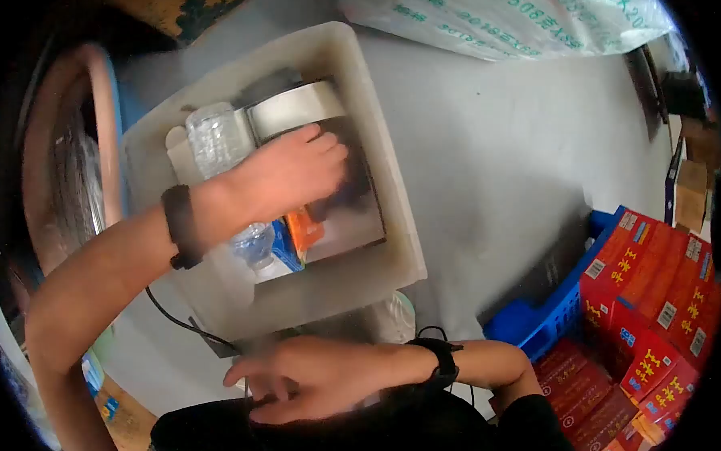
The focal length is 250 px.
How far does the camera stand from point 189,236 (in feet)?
0.51

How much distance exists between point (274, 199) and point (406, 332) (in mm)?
382

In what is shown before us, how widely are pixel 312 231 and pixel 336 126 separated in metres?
0.16

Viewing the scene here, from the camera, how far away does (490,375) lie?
218mm

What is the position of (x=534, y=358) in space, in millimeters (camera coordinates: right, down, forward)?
(435, 330, 436)

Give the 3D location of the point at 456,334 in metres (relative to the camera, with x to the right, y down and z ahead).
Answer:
(0.251, 0.282, 0.565)

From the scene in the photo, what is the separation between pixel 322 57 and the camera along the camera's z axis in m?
0.23

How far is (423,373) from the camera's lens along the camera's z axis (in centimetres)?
18.7

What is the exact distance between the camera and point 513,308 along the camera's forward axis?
0.53 meters

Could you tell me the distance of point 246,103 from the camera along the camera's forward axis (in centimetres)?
25.0

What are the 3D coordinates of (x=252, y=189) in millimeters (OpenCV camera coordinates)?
(-89, -30, 191)

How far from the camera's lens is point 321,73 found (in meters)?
0.25

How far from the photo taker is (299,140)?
224 millimetres

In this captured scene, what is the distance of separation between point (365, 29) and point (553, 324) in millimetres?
765

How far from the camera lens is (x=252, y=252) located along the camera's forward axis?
275 millimetres
